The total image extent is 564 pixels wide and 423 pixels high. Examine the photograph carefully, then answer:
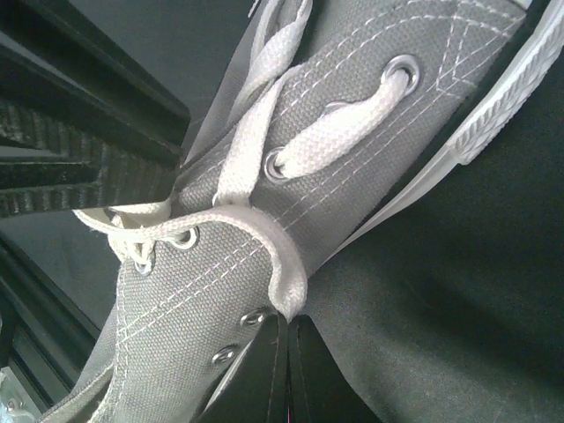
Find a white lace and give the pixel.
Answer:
[264,231]

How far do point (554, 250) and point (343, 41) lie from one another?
0.279 ft

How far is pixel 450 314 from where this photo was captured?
4.44 inches

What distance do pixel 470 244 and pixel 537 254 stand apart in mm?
18

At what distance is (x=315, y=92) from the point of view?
2.97 inches

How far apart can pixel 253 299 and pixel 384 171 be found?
0.156 feet

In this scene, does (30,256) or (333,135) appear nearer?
(333,135)

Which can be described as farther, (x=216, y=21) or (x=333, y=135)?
(x=216, y=21)

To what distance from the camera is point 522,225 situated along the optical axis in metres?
0.102

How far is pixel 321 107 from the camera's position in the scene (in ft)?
0.249

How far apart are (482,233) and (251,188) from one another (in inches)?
3.01

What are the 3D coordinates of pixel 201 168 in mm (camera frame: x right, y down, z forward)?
(-19, -11, 86)

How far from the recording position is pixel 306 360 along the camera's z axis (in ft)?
0.220

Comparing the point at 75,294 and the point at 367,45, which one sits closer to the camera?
the point at 367,45

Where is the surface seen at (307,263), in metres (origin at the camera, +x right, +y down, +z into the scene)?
(0.008, 0.014, 0.093)

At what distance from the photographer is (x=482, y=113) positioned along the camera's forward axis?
0.083 metres

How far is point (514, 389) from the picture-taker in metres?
0.104

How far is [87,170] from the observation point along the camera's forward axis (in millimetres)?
71
